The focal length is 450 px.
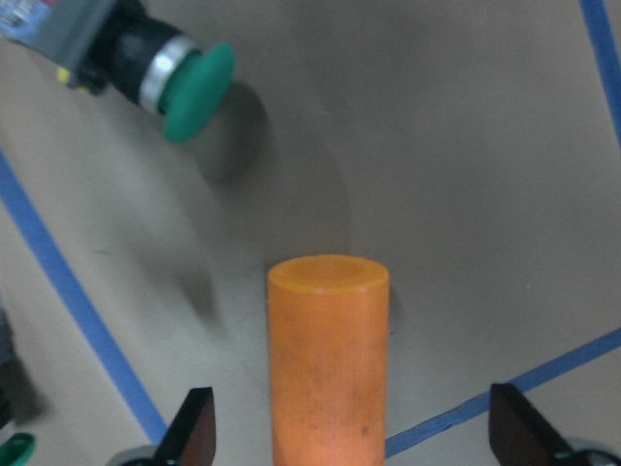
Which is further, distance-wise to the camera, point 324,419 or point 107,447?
point 107,447

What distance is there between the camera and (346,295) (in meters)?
0.152

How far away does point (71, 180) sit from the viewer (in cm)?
17.5

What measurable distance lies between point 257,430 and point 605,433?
0.177m

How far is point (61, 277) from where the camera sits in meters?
0.182

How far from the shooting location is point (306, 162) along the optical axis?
0.184 meters

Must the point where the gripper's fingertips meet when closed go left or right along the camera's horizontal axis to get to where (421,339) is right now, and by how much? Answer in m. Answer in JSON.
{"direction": "right", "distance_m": 0.037}

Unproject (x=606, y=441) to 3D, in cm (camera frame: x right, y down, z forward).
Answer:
(15.1, 10.6, 23.0)

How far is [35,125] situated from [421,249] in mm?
162

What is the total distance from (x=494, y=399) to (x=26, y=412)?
0.617ft

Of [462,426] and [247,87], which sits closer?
[247,87]

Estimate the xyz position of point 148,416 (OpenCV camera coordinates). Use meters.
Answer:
(-0.073, 0.080, 0.199)

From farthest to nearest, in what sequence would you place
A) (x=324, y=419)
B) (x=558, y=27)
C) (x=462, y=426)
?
(x=462, y=426) → (x=558, y=27) → (x=324, y=419)

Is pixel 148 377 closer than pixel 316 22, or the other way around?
pixel 316 22

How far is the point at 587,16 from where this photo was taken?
18.4cm

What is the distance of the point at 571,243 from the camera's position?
204 mm

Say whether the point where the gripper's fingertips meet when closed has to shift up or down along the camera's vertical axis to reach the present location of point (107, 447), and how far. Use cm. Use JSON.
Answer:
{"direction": "down", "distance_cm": 3.7}

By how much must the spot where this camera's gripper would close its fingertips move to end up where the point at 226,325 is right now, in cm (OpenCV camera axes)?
(-5.0, -1.8, 3.4)

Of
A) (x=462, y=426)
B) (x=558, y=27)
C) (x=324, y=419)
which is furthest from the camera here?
(x=462, y=426)

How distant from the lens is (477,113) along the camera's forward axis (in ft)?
0.614

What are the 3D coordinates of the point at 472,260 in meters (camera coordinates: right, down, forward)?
(0.071, 0.012, 0.201)

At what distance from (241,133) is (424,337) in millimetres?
121

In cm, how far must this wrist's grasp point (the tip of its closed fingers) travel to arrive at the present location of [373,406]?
1.5

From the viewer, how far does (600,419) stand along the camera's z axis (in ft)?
0.744

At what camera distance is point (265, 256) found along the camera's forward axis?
19.0 centimetres

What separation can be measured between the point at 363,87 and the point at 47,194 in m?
0.131

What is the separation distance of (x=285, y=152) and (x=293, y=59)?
36 millimetres
